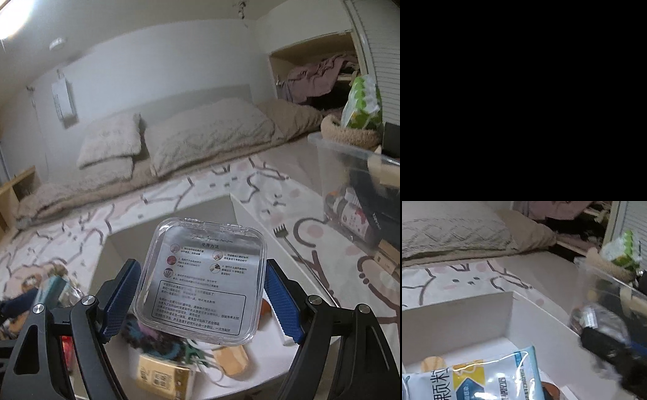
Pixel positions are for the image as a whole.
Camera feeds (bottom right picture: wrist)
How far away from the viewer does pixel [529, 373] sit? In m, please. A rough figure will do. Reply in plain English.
Maybe 0.10 m.
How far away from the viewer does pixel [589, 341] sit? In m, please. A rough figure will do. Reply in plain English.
Maybe 0.15 m.
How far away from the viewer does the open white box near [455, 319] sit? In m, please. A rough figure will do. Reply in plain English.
Maybe 0.34 m.
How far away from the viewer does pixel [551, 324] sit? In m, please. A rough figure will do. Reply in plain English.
Maybe 0.36 m.
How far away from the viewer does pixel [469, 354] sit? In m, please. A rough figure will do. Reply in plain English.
Maybe 0.37 m.
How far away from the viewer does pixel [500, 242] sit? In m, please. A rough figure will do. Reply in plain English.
Maybe 1.01 m.
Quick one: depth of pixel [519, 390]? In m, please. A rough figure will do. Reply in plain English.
Somewhere near 0.09 m.
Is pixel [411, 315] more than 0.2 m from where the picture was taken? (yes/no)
Yes
